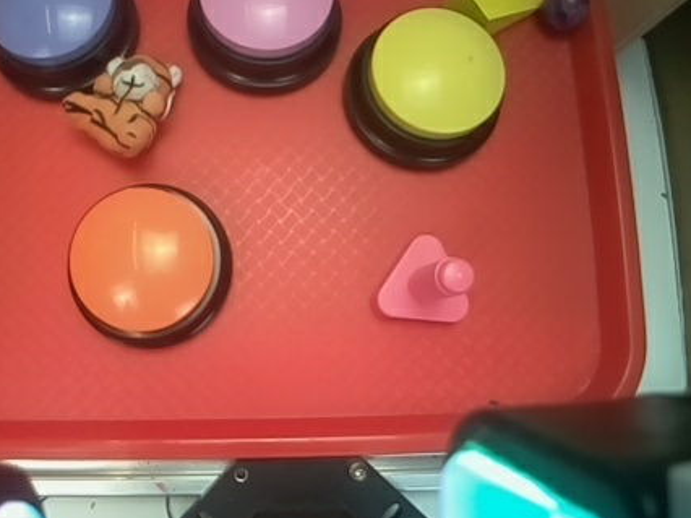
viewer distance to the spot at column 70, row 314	10.7 inches
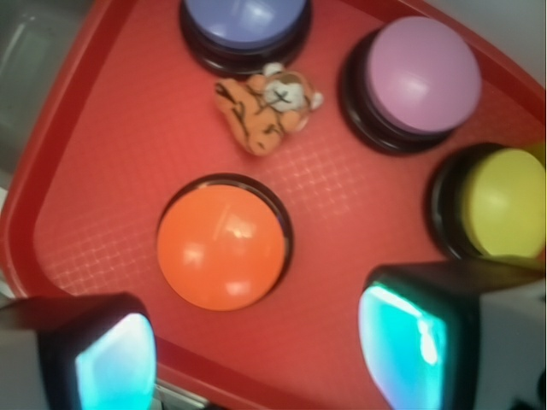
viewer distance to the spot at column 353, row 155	7.6 inches
